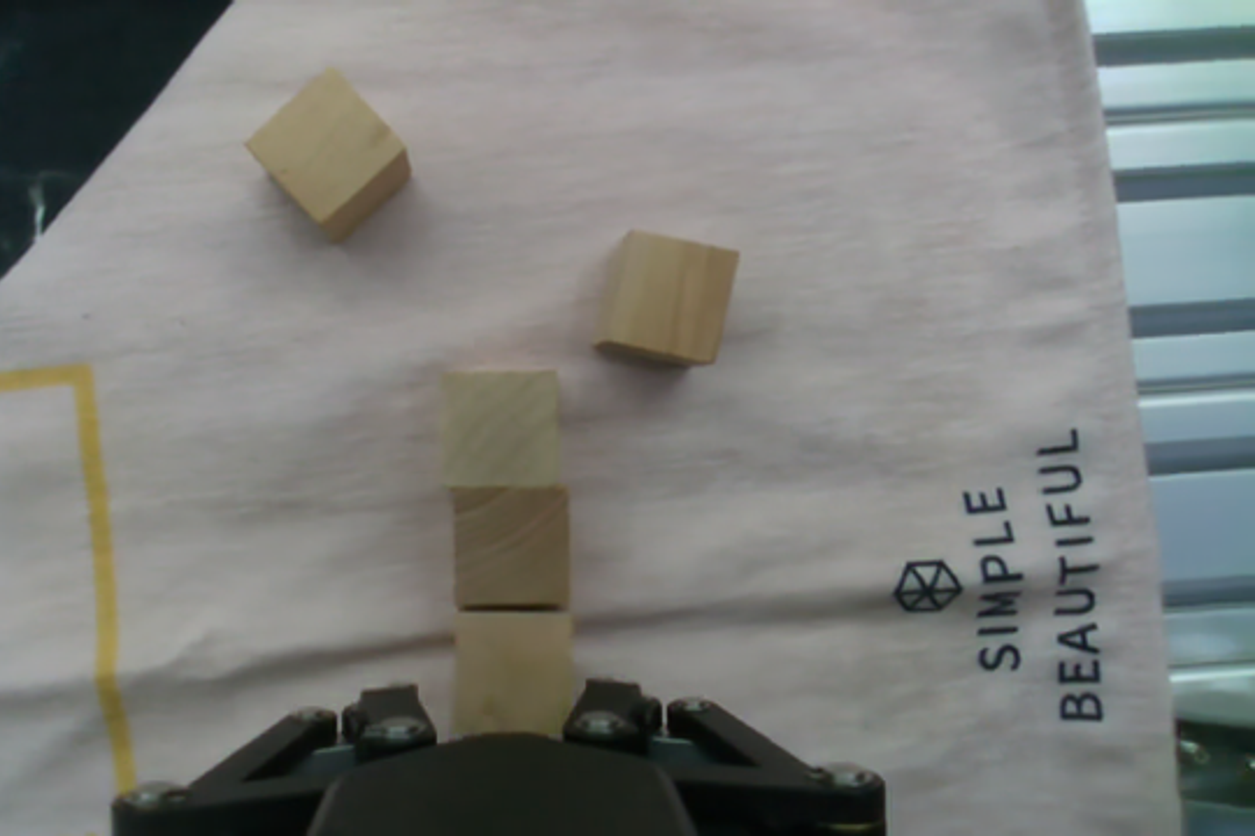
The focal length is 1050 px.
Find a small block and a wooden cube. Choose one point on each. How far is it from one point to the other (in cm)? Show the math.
Small block: at (507, 519), depth ≈ 26.7 cm
Wooden cube: at (514, 646), depth ≈ 26.7 cm
Gap across the image ≈ 3.3 cm
Depth gap = 26.7 - 26.7 = 0.0 cm
Distance = √(gap across the image² + depth gap²) = √(3.3² + 0.0²) = 3.3 cm
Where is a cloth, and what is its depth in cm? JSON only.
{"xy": [861, 140], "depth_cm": 30.0}
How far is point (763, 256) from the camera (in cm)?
29.9
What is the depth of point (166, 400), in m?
0.292
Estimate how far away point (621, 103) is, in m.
0.299
